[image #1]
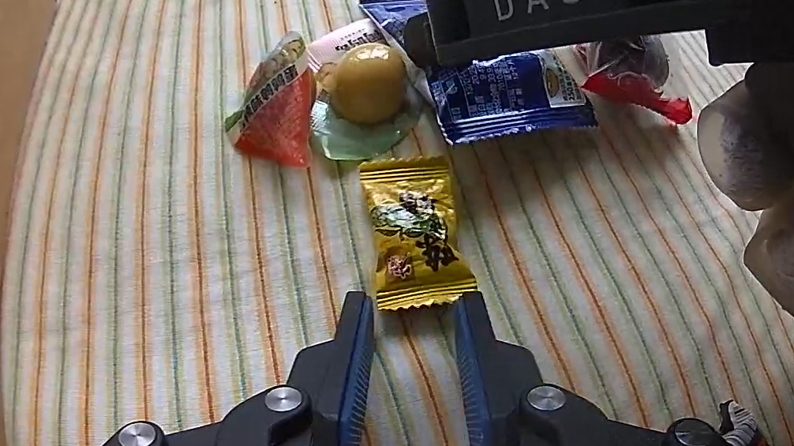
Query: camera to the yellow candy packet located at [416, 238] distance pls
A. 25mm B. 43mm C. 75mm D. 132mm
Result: D. 132mm
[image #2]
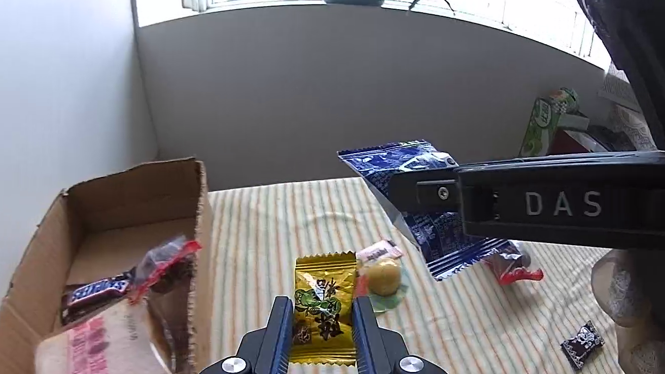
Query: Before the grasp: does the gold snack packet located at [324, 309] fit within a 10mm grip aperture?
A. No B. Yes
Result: A. No
